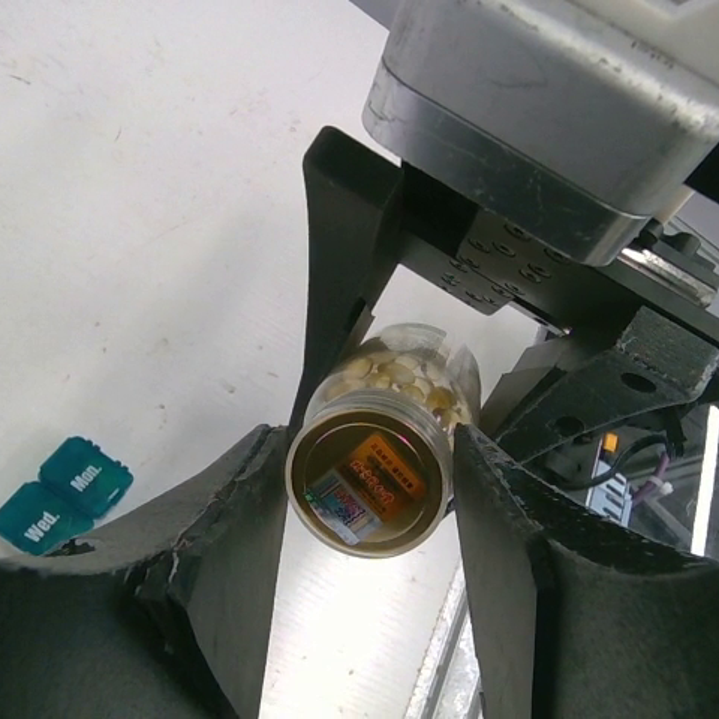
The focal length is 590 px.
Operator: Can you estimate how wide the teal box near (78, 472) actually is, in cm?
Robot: 3.9 centimeters
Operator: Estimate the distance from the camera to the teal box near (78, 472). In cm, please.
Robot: 29.4 centimeters
